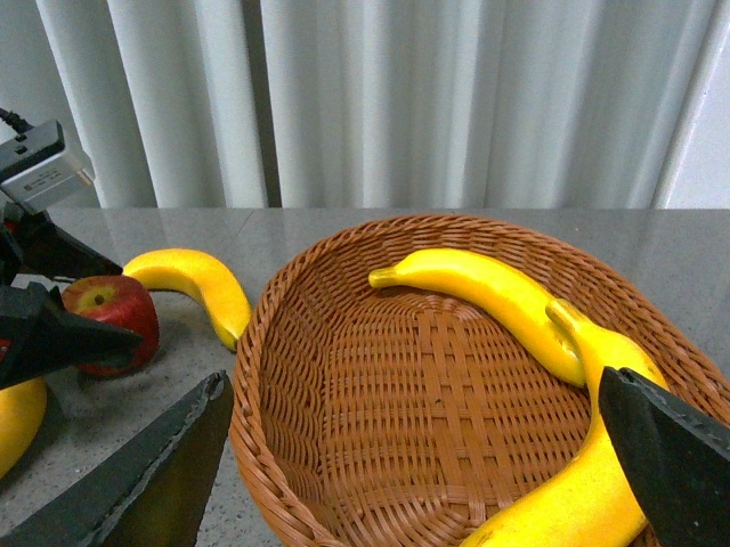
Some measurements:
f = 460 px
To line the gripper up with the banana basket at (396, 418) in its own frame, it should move 1.1 centimeters to the right and 14.9 centimeters down.
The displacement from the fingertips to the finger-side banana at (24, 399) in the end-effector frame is 21.4 centimeters to the left, 12.9 centimeters down and 12.2 centimeters forward.
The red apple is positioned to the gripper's left.
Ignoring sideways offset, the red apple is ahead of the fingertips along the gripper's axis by 19.1 centimeters.
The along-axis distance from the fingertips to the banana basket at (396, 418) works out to 12.6 centimeters.
